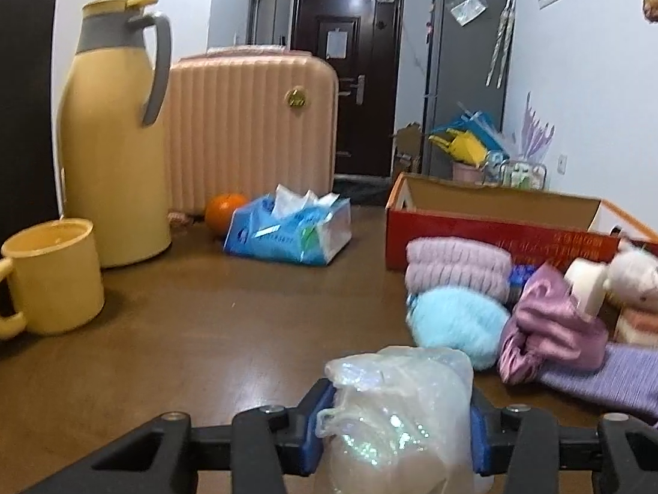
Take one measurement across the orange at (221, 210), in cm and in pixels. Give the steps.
Physical span ≈ 5.7 cm
Endpoints: (209, 229), (234, 192)
Span in the image = √((234 − 209)² + (229 − 192)²) = 45 px
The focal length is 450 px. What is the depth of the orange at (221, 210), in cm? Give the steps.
Depth = focal length × physical span ÷ span in the image = 450 × 5.7 ÷ 45 = 57.0 cm
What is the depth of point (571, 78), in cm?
183.3
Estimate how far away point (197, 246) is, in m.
0.53
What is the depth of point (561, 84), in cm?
197.3
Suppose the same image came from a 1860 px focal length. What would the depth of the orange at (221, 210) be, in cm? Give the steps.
Depth = focal length × physical span ÷ span in the image = 1860 × 5.7 ÷ 45 = 235.6 cm
